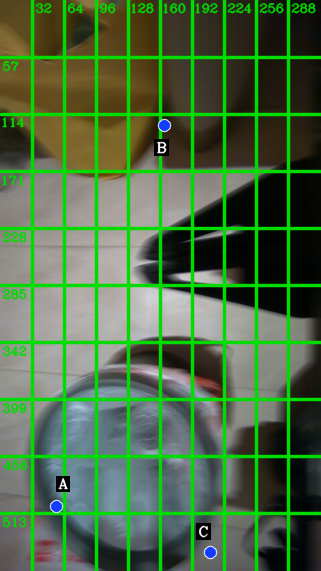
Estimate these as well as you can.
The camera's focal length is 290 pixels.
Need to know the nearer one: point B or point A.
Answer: point A
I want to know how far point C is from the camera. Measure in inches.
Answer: 24.4 inches
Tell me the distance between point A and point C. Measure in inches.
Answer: 17.4 inches
